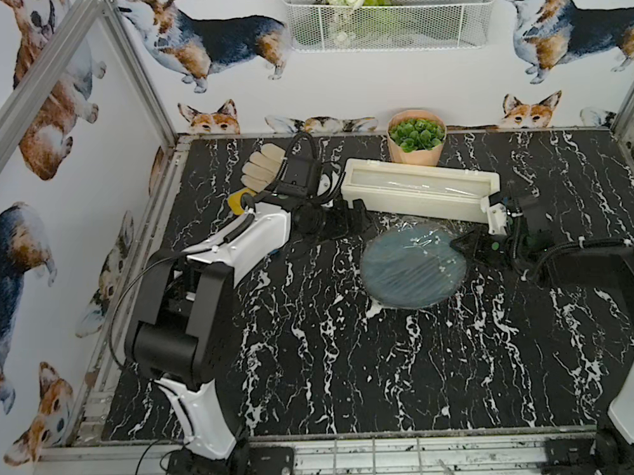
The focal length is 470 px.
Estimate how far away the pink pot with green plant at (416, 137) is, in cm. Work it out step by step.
Edges: (388, 137), (444, 137)
Real size: about 12.5 cm
Size in the image = 444 - 388 = 56 px
Depth = focal length * real size / size in the image = 470 * 12.5 / 56 = 104.9 cm
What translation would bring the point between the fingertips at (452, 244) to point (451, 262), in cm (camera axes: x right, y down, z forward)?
-0.6, 3.3, -2.8
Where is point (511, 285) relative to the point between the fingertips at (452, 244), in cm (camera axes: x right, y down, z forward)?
11.7, 8.0, -2.5
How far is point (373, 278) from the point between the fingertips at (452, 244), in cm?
17.9
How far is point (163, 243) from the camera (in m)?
1.040
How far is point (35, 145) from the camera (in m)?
0.768
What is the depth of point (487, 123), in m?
1.276
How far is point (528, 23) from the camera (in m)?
1.051
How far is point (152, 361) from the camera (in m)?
0.495
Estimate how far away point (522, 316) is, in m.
0.928
